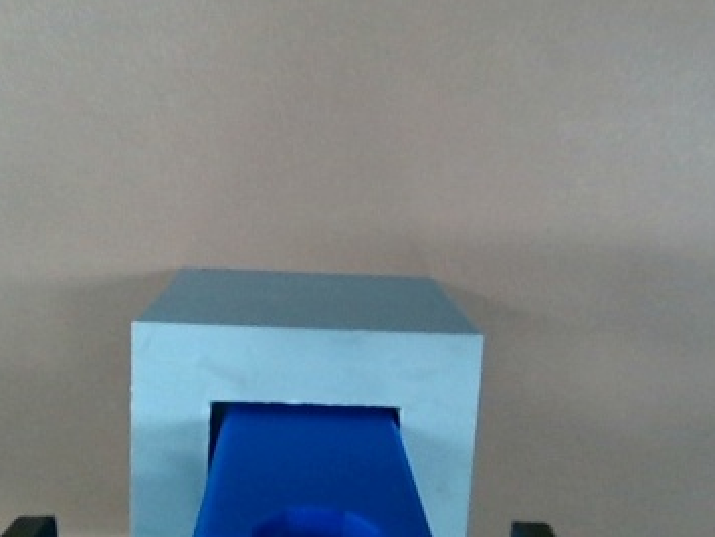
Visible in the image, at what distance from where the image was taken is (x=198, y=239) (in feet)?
0.898

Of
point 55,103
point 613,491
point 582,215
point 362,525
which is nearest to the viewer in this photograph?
point 362,525

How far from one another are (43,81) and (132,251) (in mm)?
65

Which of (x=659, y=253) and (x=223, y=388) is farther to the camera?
(x=659, y=253)

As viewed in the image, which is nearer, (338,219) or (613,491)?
(338,219)

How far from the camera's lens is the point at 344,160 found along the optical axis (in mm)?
273

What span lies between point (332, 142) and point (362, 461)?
129 millimetres

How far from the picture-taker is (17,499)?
0.937 feet

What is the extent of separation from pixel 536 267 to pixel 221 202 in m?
0.116

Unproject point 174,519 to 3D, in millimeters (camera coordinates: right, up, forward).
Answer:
(-48, -66, 205)

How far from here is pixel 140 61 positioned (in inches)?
10.32

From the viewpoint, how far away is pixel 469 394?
0.206 metres

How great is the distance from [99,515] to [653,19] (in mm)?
271

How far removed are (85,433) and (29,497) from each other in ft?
0.109

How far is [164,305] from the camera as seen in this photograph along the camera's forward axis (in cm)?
21.4

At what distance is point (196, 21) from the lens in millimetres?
261

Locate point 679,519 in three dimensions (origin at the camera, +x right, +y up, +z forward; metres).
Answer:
(0.127, -0.099, 0.309)

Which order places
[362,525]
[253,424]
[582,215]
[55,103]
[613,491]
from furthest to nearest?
[613,491] > [582,215] > [55,103] > [253,424] > [362,525]

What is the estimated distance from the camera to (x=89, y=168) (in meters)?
0.267

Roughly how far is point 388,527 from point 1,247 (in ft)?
0.606

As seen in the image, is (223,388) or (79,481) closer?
(223,388)

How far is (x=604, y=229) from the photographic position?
28.6cm

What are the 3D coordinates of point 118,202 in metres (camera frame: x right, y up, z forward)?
(-0.084, 0.023, 0.270)
